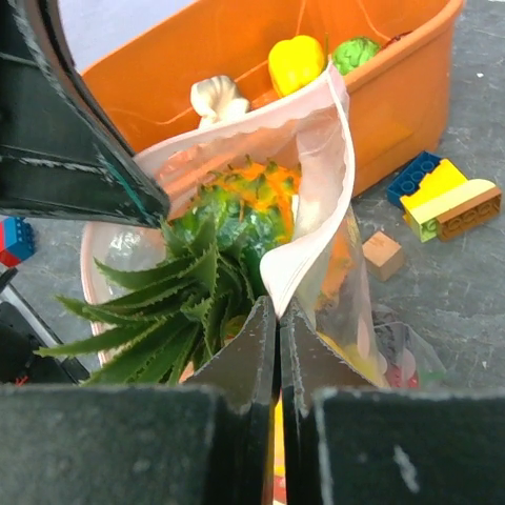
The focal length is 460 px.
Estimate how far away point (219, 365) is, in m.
0.09
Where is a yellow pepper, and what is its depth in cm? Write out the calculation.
Location: (297, 58)
Edge pixels: (270, 73), (323, 53)
Apparent span = sqrt((323 - 270)^2 + (73 - 53)^2) = 57 px
True span ≈ 6.7 cm
Depth = focal length * true span / apparent span = 460 * 6.7 / 57 = 54.1 cm
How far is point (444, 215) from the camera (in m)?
0.42
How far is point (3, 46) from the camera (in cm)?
16.9
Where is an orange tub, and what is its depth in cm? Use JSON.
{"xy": [216, 39], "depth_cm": 54.9}
